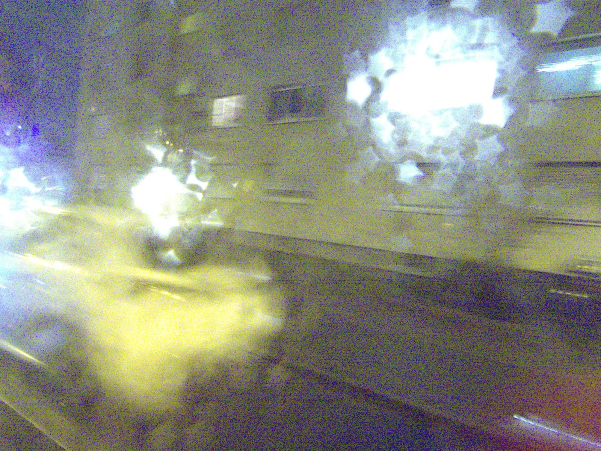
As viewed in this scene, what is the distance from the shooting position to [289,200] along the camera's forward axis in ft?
43.9

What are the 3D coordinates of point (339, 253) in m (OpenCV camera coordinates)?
(1.25, 0.89, 12.00)

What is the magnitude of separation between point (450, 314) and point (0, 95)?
8475 mm

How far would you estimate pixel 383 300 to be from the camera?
7242 mm

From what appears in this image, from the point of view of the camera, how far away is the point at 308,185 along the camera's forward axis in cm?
1293

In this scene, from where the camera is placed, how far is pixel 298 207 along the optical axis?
1288cm

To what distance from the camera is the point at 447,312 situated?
659cm

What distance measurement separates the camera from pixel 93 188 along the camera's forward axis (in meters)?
21.2

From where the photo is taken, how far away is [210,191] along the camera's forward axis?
15.9 metres

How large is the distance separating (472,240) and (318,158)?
5.48 metres

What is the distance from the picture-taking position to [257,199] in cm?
1403

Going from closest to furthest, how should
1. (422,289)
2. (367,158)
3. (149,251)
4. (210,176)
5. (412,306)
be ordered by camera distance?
1. (149,251)
2. (412,306)
3. (422,289)
4. (367,158)
5. (210,176)

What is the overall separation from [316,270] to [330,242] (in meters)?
2.85

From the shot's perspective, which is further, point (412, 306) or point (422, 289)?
point (422, 289)

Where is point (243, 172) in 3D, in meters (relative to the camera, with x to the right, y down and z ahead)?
(-2.19, -1.97, 14.48)

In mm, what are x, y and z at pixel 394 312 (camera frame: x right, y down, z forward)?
(1665, 1487, 6501)

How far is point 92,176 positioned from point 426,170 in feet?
51.6

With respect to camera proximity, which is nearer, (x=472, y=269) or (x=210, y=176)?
(x=472, y=269)

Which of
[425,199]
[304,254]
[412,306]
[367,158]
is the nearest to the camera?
[412,306]

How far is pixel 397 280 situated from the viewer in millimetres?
8930

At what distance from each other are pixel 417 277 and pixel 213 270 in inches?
318

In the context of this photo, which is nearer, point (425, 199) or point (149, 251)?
point (149, 251)

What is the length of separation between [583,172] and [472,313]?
15.8 ft
